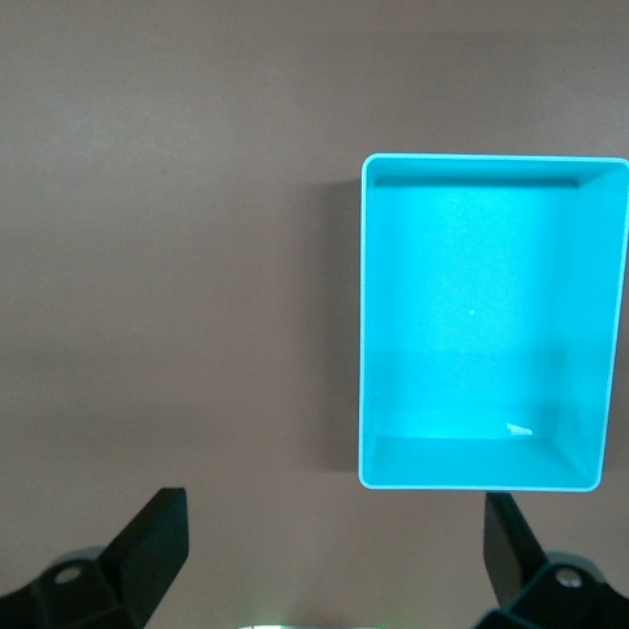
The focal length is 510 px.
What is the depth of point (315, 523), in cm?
60.8
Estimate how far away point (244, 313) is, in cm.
56.4
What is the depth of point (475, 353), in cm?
56.7
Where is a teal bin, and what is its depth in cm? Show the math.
Position in the image: (494, 254)
Edges: (361, 320), (618, 324)
Size in pixels = √((618 - 361)² + (324 - 320)²) = 257 px
Physical size ≈ 25.6 cm
Depth = focal length × physical size / size in pixels = 510 × 25.6 / 257 = 50.8 cm
